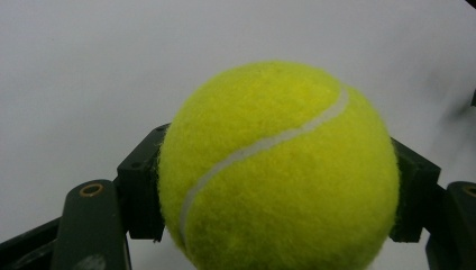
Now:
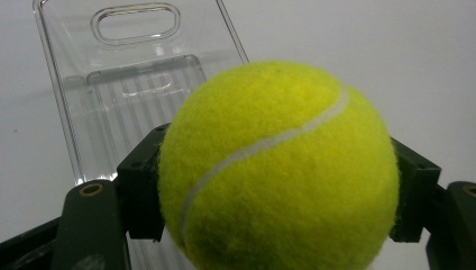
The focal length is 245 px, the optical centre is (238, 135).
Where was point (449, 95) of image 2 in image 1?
[319, 64]
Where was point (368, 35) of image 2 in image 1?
[198, 22]
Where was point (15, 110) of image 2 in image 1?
out of view
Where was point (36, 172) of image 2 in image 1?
out of view
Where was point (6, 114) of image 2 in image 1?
out of view
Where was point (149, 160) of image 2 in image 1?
on the gripper
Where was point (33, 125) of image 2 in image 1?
out of view
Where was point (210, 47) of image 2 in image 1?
out of view
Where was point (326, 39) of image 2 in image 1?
[133, 49]
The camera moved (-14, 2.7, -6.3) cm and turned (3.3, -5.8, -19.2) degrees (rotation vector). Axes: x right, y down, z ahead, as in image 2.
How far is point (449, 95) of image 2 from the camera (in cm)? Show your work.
Match in image 1: (319, 64)
Lens distortion: small
Without the rotation = (319, 64) rotated by (-3.3, 5.8, 19.2) degrees = (363, 112)
Shift in x = 363 - 449 = -86 px
Pixels from centre = 363 - 238 = 125 px
Depth = (focal length × move right - pixels from centre × move ahead) / shift = (245 × (-14) - 125 × (-6.3)) / (-86) = (-3430 - (-787.5)) / (-86) = -2642.5 / (-86) = 30.7 cm
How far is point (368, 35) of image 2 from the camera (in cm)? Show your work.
Match in image 1: (198, 22)
Lens distortion: small
Without the rotation = (198, 22) rotated by (-3.3, 5.8, 19.2) degrees = (259, 36)
Shift in x = 259 - 368 = -109 px
Pixels from centre = 259 - 238 = 21 px
Depth = (focal length × move right - pixels from centre × move ahead) / shift = (245 × (-14) - 21 × (-6.3)) / (-109) = (-3430 - (-132.3)) / (-109) = -3297.7 / (-109) = 30.3 cm
